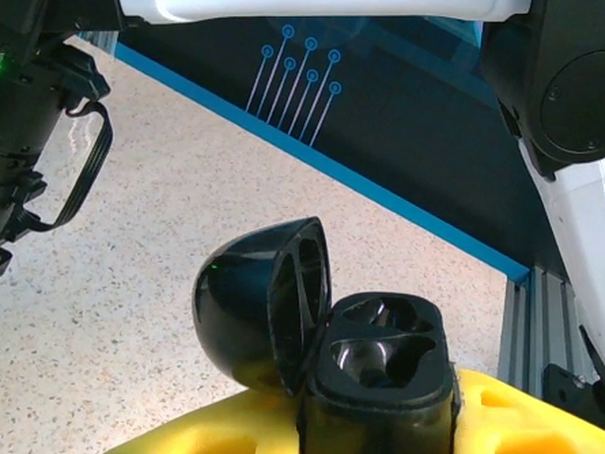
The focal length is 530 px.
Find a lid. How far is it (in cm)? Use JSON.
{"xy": [263, 290], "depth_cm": 6.9}
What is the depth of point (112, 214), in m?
0.48
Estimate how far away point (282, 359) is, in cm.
7.0
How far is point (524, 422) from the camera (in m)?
0.07
